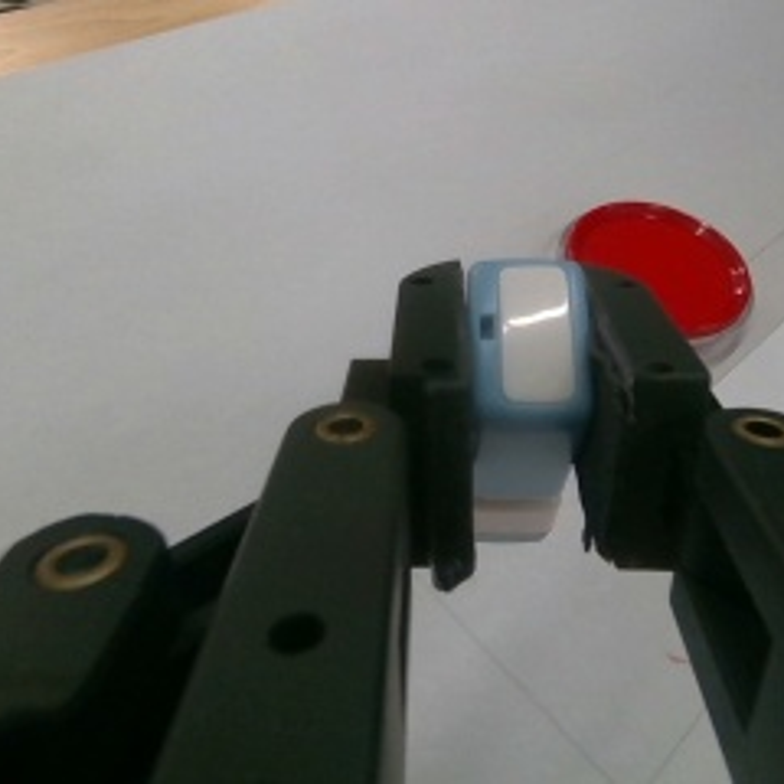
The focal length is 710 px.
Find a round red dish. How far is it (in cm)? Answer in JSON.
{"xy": [638, 236], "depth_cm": 29.3}
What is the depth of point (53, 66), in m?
0.332
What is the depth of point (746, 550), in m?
0.067
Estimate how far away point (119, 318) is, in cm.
24.6
